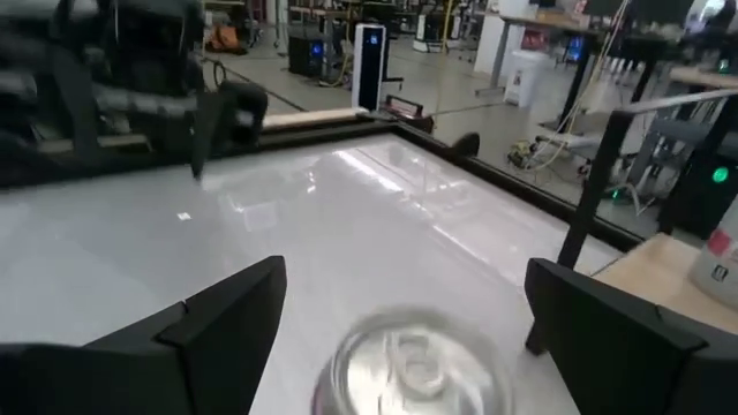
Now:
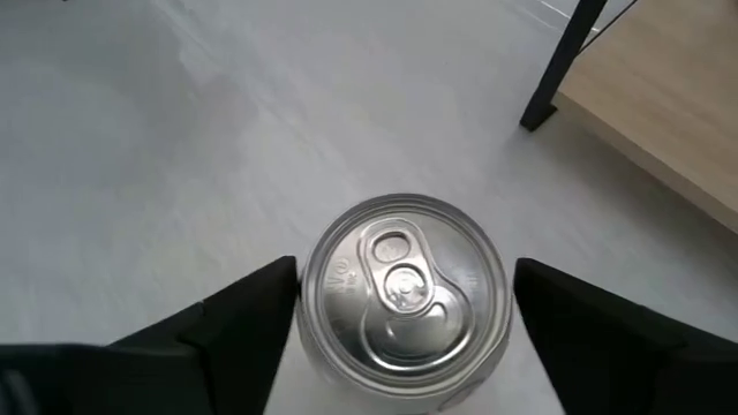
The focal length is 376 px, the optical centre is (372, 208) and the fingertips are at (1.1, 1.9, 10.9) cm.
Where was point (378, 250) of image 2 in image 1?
[401, 349]
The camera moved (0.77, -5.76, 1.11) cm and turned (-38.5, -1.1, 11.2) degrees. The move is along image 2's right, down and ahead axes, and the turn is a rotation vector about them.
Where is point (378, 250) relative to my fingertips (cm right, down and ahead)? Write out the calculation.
Same point in image 1: (401, 349)
Lens distortion: small
Without the rotation = (401, 349) rotated by (38.5, 1.1, -11.2) degrees = (409, 79)
Disparity in y = 79 - 250 = -171 px
Pixels from centre = 79 - 208 = -129 px
Depth = (focal length * move down - pixels from centre * move ahead) / disparity = (376 * (-5.76) - (-129) * 1.11) / (-171) = (-2165.76 - (-143.19)) / (-171) = -2022.57 / (-171) = 11.8 cm
Right of the camera = (x - centre x) * depth / focal length = (378 - 372) * 11.8 / 376 = 0.2 cm
Down from the camera = (y - centre y) * depth / focal length = (250 - 208) * 11.8 / 376 = 1.3 cm
From the fingertips = (right, down, depth) - fingertips = (0.2, 1.3, 11.8) - (1.1, 1.9, 10.9) = (-0.9, -0.6, 0.9) cm
Between the fingers? maybe
